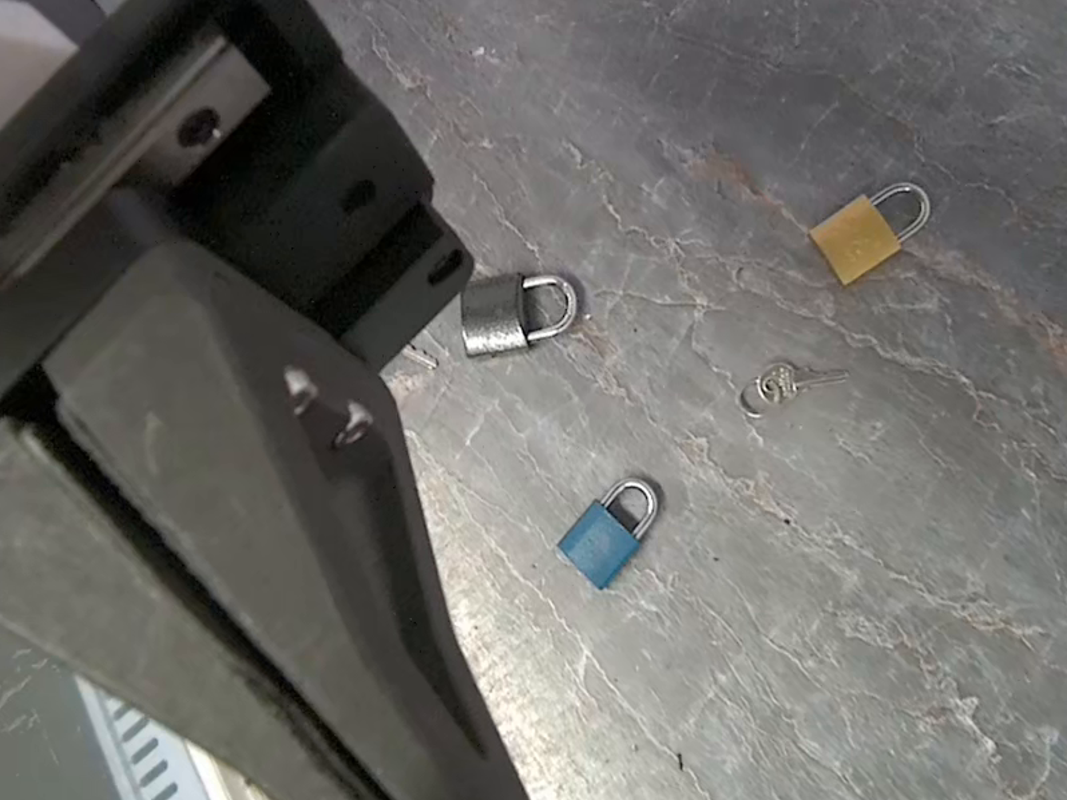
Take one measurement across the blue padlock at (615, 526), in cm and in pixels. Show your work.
Physical span ≈ 4.4 cm
Opposite edges: (579, 569), (651, 484)
Span in the image = sqrt((651 - 579)^2 + (569 - 484)^2) = 111 px
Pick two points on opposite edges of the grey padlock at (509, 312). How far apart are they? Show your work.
Physical span ≈ 5.1 cm
Opposite edges: (462, 321), (577, 300)
Span in the image = sqrt((577 - 462)^2 + (321 - 300)^2) = 117 px
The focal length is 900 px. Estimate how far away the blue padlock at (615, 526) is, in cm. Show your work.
Distance from the camera = focal length * physical span / span in the image = 900 * 4.4 / 111 = 35.7 cm
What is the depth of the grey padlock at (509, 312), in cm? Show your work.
Distance from the camera = focal length * physical span / span in the image = 900 * 5.1 / 117 = 39.2 cm
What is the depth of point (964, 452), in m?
0.329
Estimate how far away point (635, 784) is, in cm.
35.0
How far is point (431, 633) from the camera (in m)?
0.129
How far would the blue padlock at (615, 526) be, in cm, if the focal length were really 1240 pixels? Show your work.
Distance from the camera = focal length * physical span / span in the image = 1240 * 4.4 / 111 = 49.2 cm
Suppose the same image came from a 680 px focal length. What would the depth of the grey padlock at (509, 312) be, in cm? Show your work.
Distance from the camera = focal length * physical span / span in the image = 680 * 5.1 / 117 = 29.6 cm
